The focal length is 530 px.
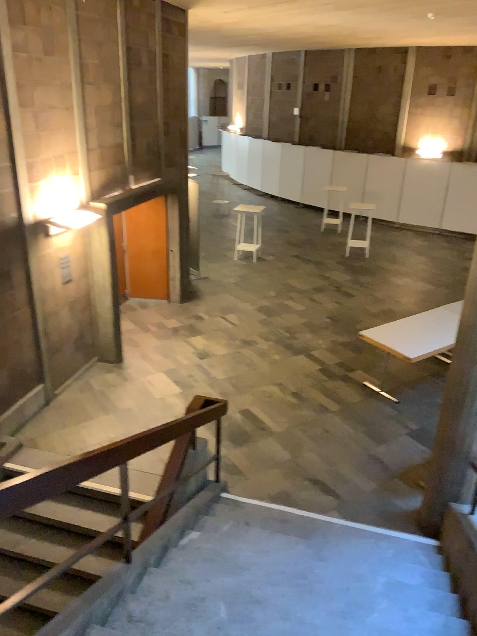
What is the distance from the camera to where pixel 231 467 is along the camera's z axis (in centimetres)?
499

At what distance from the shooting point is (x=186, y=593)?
2.90 m

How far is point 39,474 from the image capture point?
2.08m

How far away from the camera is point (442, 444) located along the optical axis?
4.34 metres

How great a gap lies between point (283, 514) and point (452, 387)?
1.76 meters

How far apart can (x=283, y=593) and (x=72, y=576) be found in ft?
3.97

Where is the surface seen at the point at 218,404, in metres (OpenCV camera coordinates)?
(-0.15, 0.75, 4.18)

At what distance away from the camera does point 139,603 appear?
8.96 ft

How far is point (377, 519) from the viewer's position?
15.8 ft

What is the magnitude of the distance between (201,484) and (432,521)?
201 cm

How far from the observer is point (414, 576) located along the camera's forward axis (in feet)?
11.8

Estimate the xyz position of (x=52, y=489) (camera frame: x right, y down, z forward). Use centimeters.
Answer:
(-75, 73, 213)

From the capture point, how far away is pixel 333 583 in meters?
3.35

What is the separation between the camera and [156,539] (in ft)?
11.5

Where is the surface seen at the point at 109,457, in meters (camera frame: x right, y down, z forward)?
(-0.63, 0.72, 2.60)
